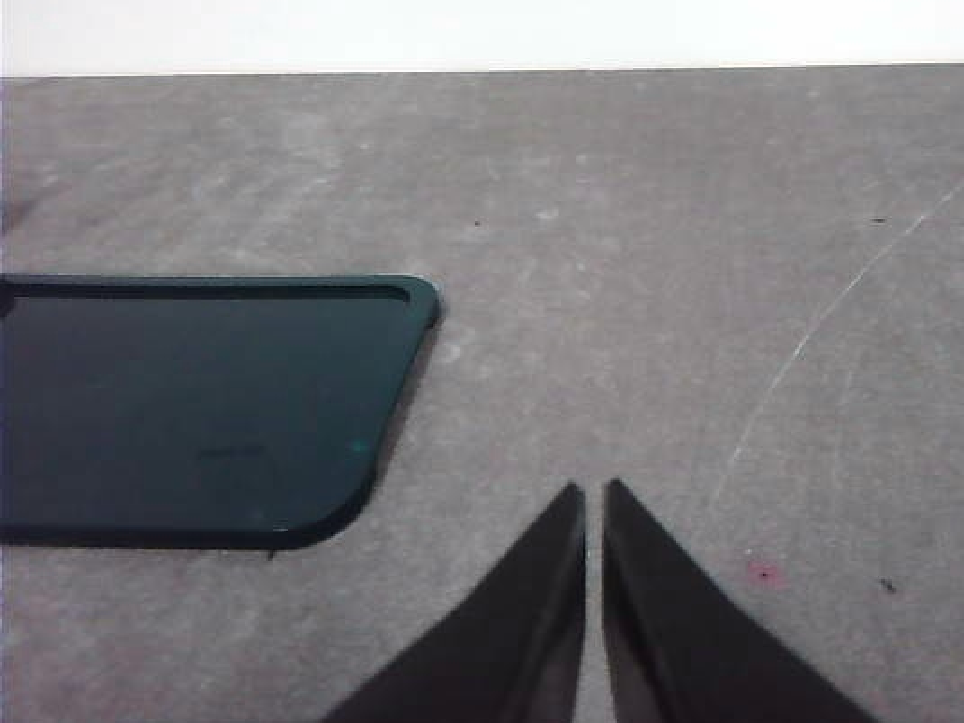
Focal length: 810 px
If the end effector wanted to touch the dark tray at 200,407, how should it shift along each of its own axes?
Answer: left: 15.5 cm, down: 7.9 cm, forward: 18.4 cm
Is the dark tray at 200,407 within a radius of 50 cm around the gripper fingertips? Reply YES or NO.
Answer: YES
